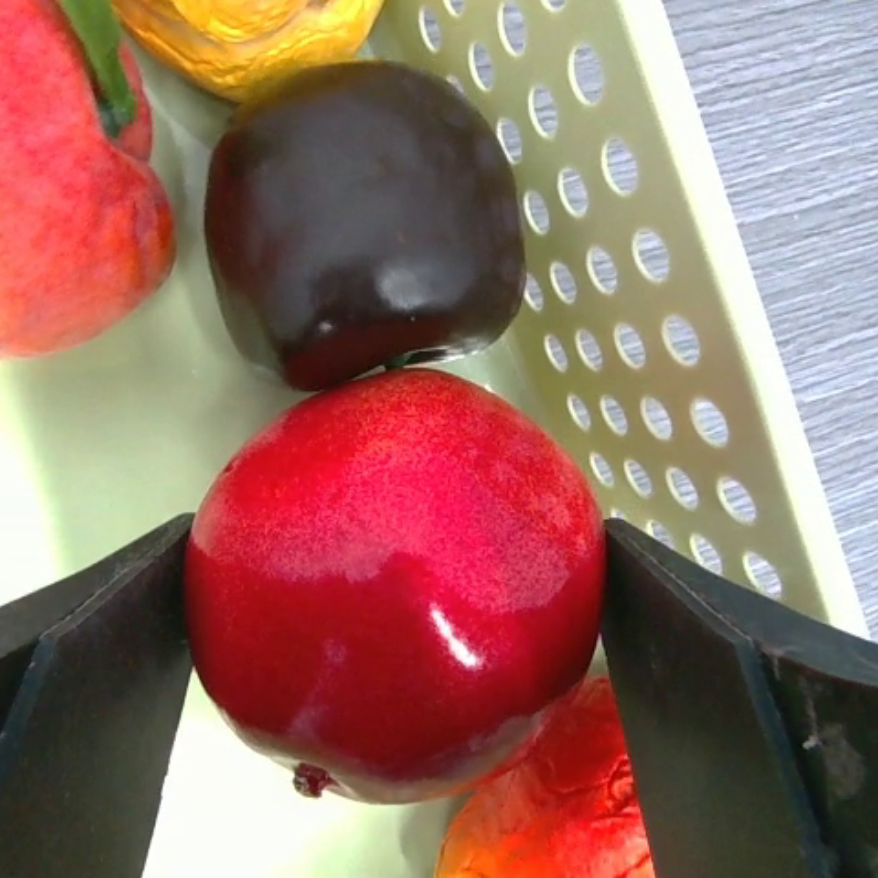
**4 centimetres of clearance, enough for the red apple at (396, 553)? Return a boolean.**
False

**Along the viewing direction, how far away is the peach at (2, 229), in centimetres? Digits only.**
10.4

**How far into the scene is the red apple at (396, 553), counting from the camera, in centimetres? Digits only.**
10.4

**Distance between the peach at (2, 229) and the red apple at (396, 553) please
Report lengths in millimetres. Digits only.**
74

